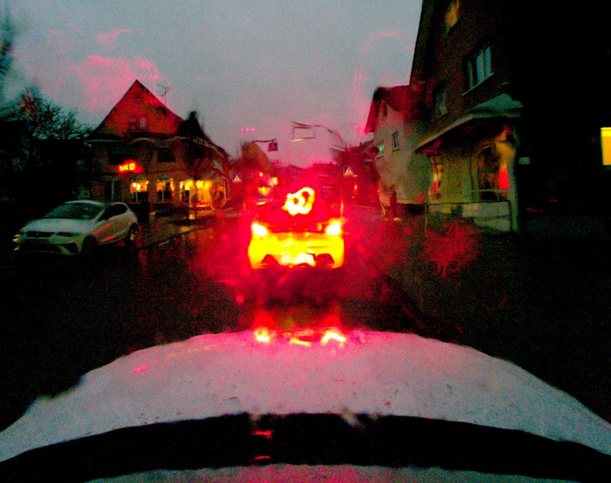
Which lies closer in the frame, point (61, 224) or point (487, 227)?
point (61, 224)

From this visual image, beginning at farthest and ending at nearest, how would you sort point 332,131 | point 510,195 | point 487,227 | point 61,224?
point 332,131 → point 487,227 → point 510,195 → point 61,224

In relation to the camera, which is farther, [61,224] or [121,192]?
[121,192]

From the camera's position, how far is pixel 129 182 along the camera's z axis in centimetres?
3549

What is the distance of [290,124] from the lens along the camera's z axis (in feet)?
19.0

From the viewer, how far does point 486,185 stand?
12.7m

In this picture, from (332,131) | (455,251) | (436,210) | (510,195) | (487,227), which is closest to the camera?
(455,251)

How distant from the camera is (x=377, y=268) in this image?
7270 mm

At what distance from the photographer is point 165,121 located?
35147mm

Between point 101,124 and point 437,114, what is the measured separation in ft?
106

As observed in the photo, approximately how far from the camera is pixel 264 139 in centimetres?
2978

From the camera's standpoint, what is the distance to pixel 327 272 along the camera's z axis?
6.10m

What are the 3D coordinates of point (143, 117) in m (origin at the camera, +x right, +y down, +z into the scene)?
(-16.16, -12.17, 34.98)

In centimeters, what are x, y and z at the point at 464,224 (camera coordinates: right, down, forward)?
(561, -62, 1303)

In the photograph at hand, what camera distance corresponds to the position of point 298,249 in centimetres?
614

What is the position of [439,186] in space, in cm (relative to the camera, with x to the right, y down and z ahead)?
(642, -260, 1747)

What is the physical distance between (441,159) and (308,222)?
1134cm

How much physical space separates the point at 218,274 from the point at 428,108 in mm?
15215

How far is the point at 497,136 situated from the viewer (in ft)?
36.1

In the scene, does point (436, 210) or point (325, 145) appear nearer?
point (436, 210)

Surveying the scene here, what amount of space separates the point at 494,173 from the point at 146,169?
3279 cm

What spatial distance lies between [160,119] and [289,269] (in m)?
34.6

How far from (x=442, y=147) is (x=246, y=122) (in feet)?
61.6
